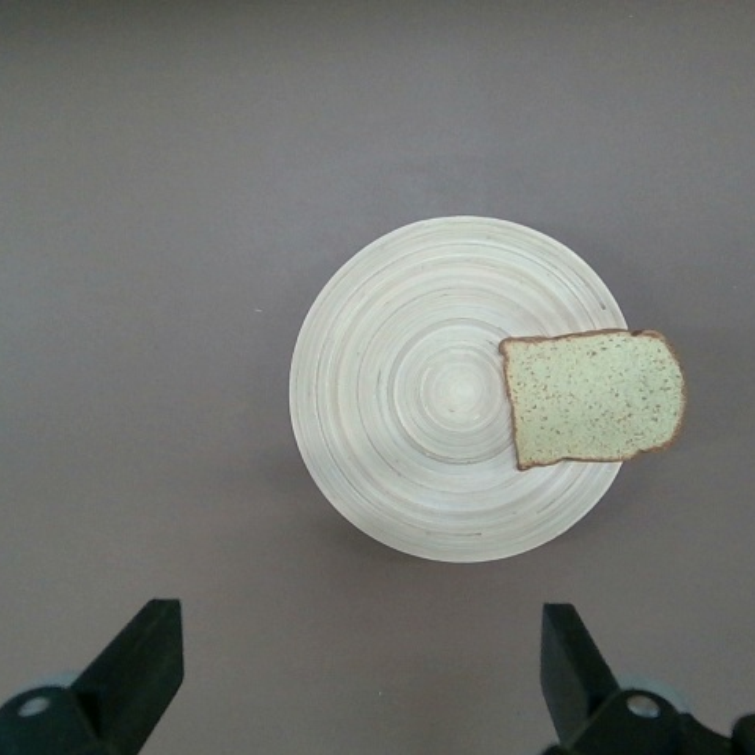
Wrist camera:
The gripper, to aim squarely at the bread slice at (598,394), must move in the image up.
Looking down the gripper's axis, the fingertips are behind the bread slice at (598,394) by 34 cm.
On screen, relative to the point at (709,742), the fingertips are higher.
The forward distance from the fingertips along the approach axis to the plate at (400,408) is 39 cm.
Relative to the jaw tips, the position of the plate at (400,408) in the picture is higher.
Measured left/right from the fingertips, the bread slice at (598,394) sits 17 cm to the right.
